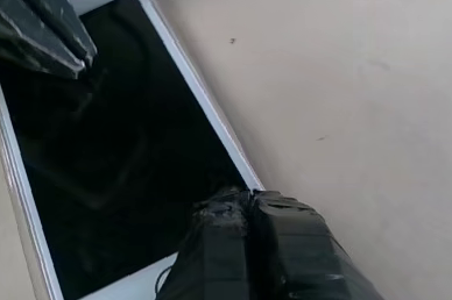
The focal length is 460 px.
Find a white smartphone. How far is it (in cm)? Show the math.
Position in the image: (93, 218)
Opposite edges: (17, 216), (217, 106)
Size in pixels = sqrt((217 - 17)**2 + (216 - 106)**2) = 228 px
Actual size ~ 6.1 cm
Depth = focal length * actual size / size in pixels = 460 * 6.1 / 228 = 12.3 cm
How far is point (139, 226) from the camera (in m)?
0.111
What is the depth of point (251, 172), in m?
0.115
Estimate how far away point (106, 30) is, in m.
0.139
